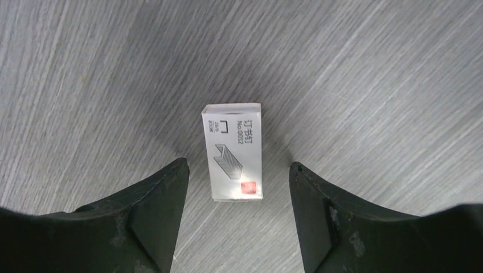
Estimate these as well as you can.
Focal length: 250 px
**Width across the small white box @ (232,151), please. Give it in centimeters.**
3.0 cm.

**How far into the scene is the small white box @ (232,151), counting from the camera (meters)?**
0.135 m.

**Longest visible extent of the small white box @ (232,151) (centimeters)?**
5.7 cm.

